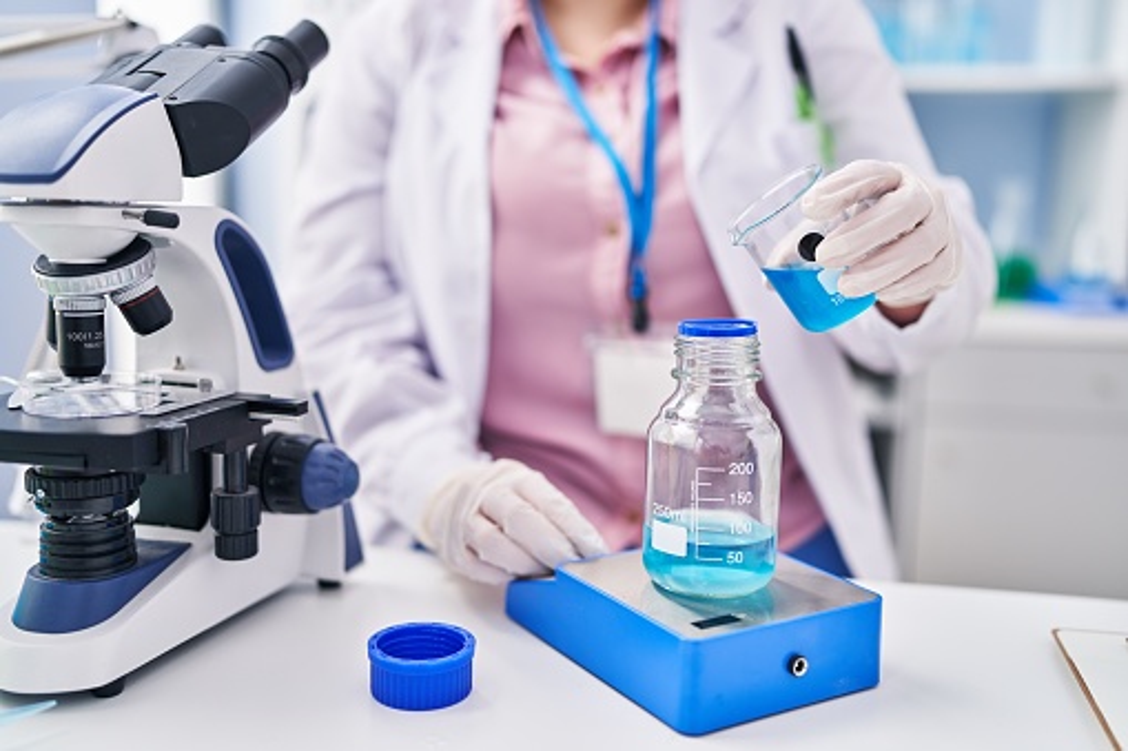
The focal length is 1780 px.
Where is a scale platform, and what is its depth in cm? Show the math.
Location: (705, 639)
Opposite edges: (510, 616), (878, 656)
Apparent size = √((878 − 510)² + (656 − 616)²) = 370 px
Actual size ≈ 19.2 cm
Depth = focal length × actual size ÷ apparent size = 1780 × 19.2 ÷ 370 = 92.4 cm
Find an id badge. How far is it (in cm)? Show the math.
Location: (630, 382)
Opposite edges: (623, 435), (637, 337)
Apparent size = √((637 − 623)² + (435 − 337)²) = 99 px
Actual size ≈ 7.4 cm
Depth = focal length × actual size ÷ apparent size = 1780 × 7.4 ÷ 99 = 133.1 cm
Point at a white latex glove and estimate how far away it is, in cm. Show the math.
Location: (506, 523)
Opposite edges: (424, 515), (601, 537)
Apparent size = √((601 − 424)² + (537 − 515)²) = 178 px
Actual size ≈ 10.6 cm
Depth = focal length × actual size ÷ apparent size = 1780 × 10.6 ÷ 178 = 106.0 cm
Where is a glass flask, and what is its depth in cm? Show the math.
Location: (712, 468)
Opposite edges: (708, 597), (719, 320)
Apparent size = √((719 − 708)² + (597 − 320)²) = 277 px
Actual size ≈ 14.9 cm
Depth = focal length × actual size ÷ apparent size = 1780 × 14.9 ÷ 277 = 95.7 cm
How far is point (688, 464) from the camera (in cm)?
96.4
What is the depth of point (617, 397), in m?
1.34
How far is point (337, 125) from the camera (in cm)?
140.2
